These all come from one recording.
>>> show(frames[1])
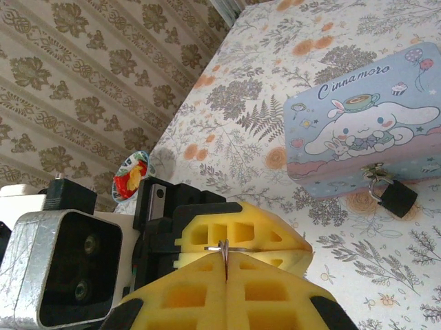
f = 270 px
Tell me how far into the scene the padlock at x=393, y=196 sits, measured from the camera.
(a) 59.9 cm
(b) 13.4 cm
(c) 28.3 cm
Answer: (c) 28.3 cm
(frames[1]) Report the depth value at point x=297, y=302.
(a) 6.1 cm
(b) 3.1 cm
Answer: (a) 6.1 cm
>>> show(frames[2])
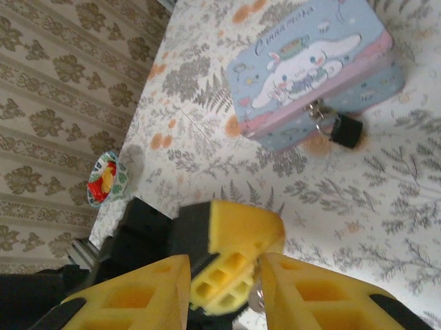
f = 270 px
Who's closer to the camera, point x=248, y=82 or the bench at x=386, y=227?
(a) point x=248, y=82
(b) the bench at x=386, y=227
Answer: (b) the bench at x=386, y=227
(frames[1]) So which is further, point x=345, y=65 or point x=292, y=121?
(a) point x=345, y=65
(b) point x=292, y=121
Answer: (a) point x=345, y=65
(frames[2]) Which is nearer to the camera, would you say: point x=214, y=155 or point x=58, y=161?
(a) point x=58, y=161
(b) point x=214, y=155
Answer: (b) point x=214, y=155
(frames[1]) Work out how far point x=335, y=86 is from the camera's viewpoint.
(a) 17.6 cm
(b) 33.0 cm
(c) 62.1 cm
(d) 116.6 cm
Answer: (b) 33.0 cm
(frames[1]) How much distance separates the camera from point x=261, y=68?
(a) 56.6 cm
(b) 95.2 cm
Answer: (a) 56.6 cm
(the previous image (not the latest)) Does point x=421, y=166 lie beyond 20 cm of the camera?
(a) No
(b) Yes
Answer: (b) Yes
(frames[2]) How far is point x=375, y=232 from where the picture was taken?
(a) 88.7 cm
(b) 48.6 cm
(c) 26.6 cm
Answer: (c) 26.6 cm
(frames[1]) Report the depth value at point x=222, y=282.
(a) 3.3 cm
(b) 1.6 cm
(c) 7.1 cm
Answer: (c) 7.1 cm
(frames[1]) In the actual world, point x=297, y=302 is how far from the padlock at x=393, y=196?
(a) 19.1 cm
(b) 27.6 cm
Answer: (b) 27.6 cm
